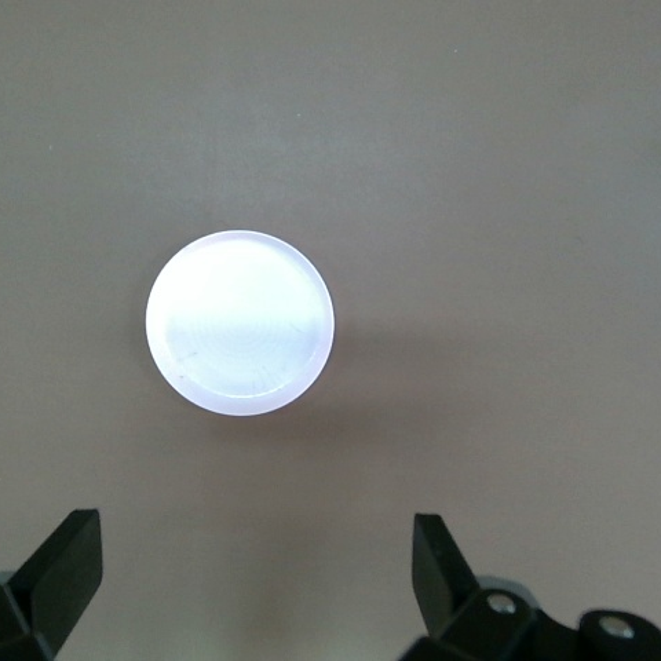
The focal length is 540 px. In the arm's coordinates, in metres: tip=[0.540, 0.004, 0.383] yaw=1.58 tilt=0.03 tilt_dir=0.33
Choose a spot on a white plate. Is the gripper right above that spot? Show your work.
White plate: at (240, 306)
Spot straight below the gripper: (278, 336)
Offset right in the image ~ -0.038 m
Offset up in the image ~ 0.031 m
Image right, in the arm's axes = (cos(yaw), sin(yaw)) = (cos(1.58), sin(1.58)) = (-0.009, 1.000)
Image up, in the arm's axes = (-sin(yaw), cos(yaw)) = (-1.000, -0.009)
Move = offset right * image right + offset up * image up = -0.038 * (-0.009, 1.000) + 0.031 * (-1.000, -0.009) = (-0.031, -0.038) m
New position = tip + move = (0.540, 0.004) + (-0.031, -0.038) = (0.509, -0.034) m
Length of the move = sqrt((-0.031)**2 + (-0.038)**2) = 0.049 m
Lined up (within 0.02 m)? 0.049 >= 0.02, so no
